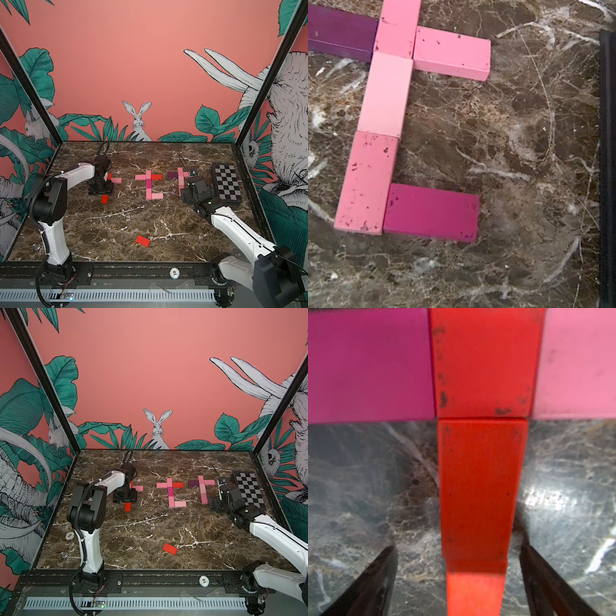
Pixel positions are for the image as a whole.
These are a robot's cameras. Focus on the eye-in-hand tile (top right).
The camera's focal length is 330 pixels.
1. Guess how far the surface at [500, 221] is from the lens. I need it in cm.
Around 24.2 centimeters.
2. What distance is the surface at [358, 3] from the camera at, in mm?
Around 268 millimeters.
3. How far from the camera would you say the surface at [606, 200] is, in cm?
Around 25.9 centimeters.
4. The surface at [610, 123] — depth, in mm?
Around 276 millimeters.
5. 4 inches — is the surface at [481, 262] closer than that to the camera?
No.
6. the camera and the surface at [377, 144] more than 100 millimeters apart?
Yes.
